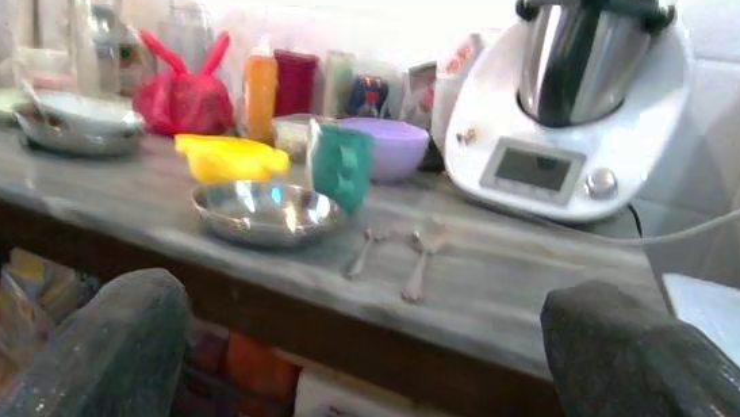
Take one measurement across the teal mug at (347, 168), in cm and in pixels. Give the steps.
Actual span ~ 7.4 cm
Opposite edges: (309, 162), (371, 173)
Span in pixels = sqrt((371 - 309)**2 + (173 - 162)**2) = 63 px
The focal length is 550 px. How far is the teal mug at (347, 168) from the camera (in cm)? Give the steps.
Distance = focal length * actual span / span in pixels = 550 * 7.4 / 63 = 64.6 cm
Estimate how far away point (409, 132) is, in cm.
87.4
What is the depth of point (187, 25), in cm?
115.0
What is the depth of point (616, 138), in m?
0.74
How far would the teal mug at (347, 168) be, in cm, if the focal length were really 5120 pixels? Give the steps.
Distance = focal length * actual span / span in pixels = 5120 * 7.4 / 63 = 601.4 cm
